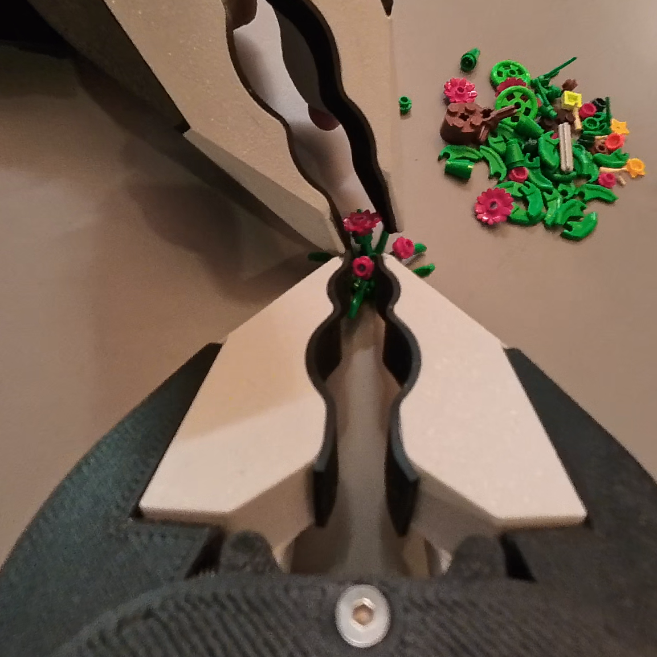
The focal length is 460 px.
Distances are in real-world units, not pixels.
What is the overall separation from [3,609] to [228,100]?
0.370ft

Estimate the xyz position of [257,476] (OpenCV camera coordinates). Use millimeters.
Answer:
(-10, 22, 71)

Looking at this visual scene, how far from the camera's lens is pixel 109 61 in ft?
0.365

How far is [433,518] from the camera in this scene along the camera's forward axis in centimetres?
7.2

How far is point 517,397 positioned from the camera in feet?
0.266

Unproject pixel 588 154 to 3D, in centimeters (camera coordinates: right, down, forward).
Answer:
(11.5, -7.7, 18.8)

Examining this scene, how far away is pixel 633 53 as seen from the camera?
8.37 inches

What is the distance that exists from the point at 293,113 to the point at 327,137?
1.9 centimetres

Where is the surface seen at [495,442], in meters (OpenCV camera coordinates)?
(0.027, 0.018, 0.074)

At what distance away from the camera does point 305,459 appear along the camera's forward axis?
73 millimetres

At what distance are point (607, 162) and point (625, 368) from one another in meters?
0.091

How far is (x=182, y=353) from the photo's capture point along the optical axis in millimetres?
162

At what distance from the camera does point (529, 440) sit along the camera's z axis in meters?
0.074

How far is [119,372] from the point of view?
0.524 feet

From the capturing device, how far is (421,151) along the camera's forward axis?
0.191 meters
